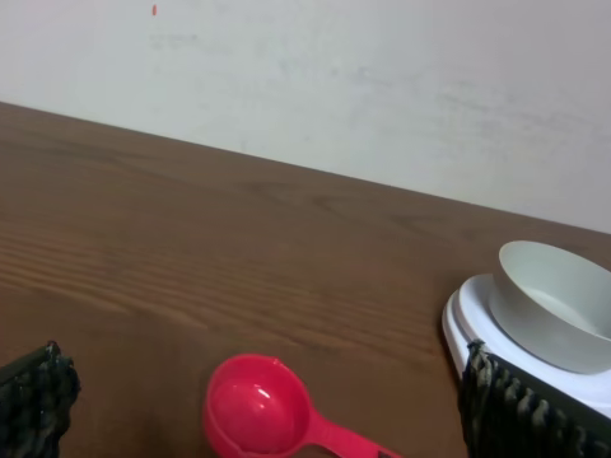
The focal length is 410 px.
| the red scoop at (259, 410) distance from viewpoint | 26 centimeters. |
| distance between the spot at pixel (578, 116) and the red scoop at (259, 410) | 59 centimeters. |
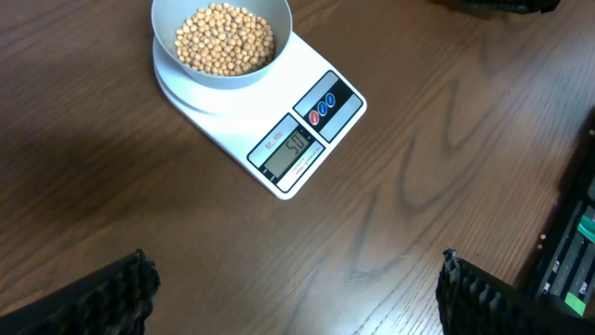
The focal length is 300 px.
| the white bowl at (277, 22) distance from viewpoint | 30 centimeters. |
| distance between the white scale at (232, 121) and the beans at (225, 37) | 8 centimeters. |
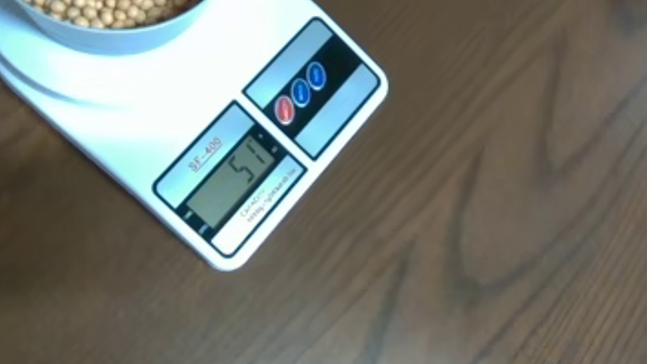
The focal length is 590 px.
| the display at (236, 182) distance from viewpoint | 31 centimeters. |
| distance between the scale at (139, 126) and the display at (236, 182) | 6 centimeters. |
